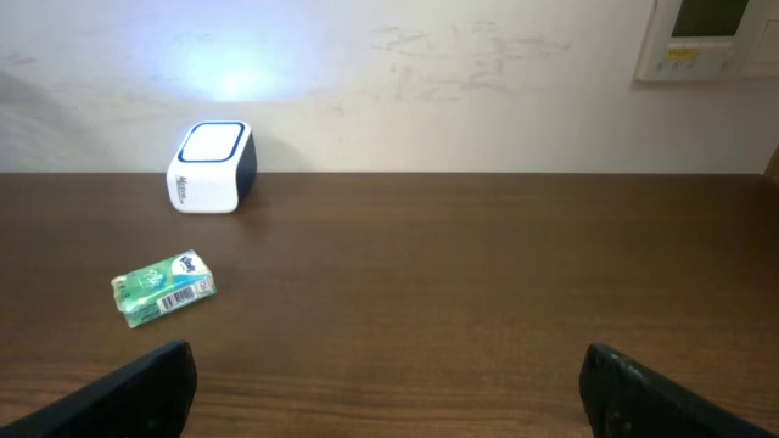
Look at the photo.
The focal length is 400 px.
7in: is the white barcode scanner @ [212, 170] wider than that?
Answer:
no
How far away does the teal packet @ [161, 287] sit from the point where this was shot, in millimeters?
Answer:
343mm
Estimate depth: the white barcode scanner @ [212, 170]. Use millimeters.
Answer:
494mm
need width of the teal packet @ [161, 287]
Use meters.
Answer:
0.047m
